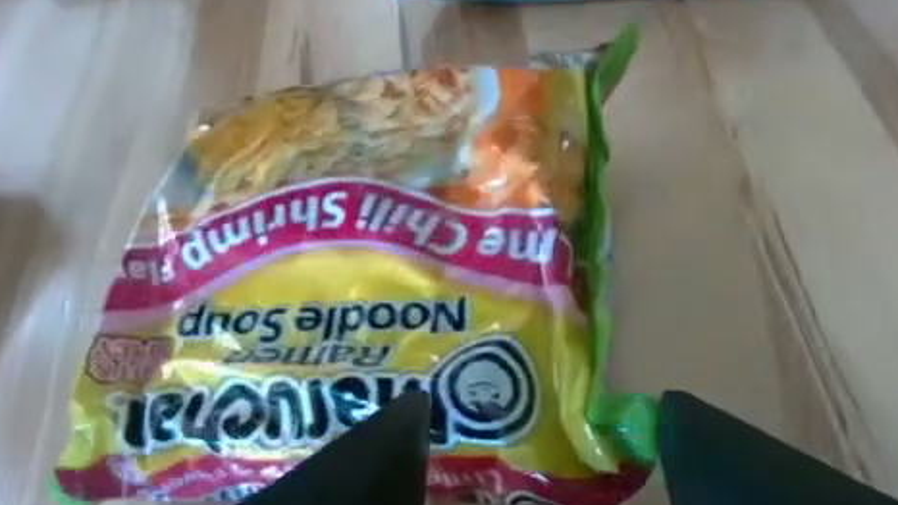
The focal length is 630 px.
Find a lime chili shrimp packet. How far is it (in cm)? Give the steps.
Pixel: (357, 292)
Endpoints: (109, 292), (608, 269)
Apparent size = sqrt((608 - 109)^2 + (292 - 269)^2) = 500 px
Actual size: about 11.2 cm
Depth = focal length * actual size / apparent size = 630 * 11.2 / 500 = 14.1 cm
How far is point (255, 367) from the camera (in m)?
0.129
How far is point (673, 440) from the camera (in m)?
0.099
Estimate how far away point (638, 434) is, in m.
0.108
